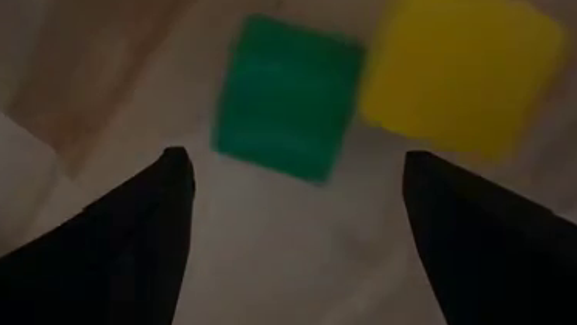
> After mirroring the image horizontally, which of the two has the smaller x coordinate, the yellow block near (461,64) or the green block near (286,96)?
the yellow block
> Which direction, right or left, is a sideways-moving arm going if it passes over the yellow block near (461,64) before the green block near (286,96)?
left
